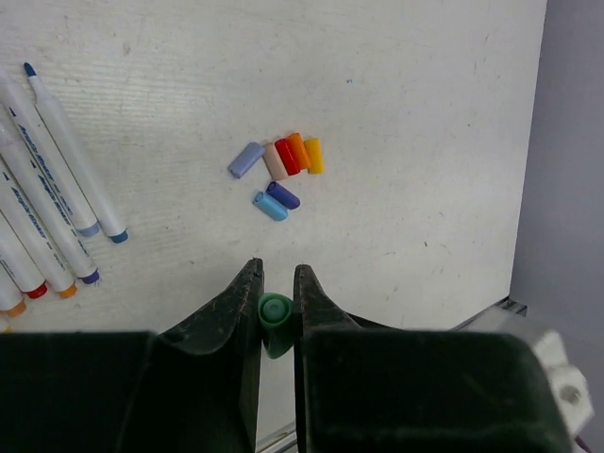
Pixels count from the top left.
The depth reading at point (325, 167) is 13.7 in.
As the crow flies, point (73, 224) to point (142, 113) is 3.3 in.
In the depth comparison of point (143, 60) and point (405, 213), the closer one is point (143, 60).
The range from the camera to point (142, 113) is 9.6 in.
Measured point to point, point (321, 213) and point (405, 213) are 5.2 in apart.
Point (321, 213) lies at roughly 14.0 in from the camera.
